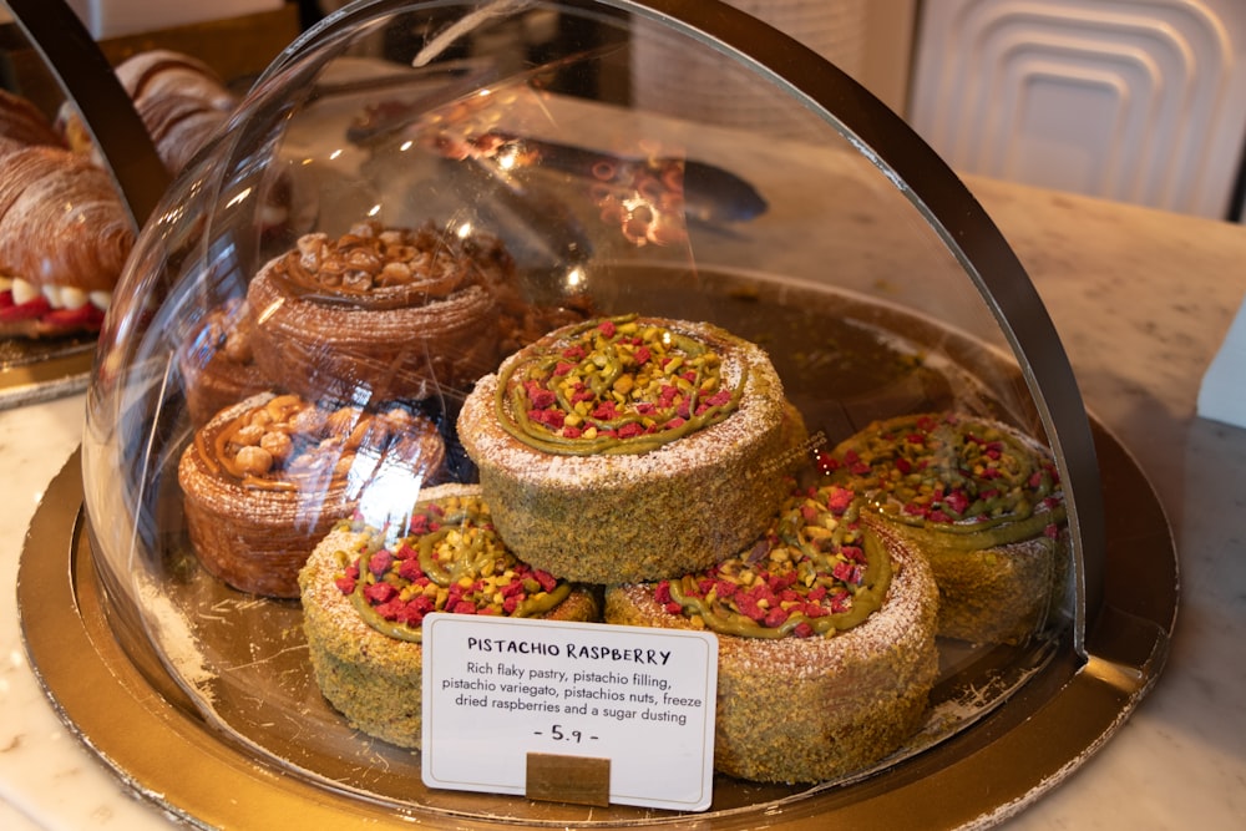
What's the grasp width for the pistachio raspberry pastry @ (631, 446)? 9.7 centimetres
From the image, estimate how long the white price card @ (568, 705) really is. 8.1 centimetres
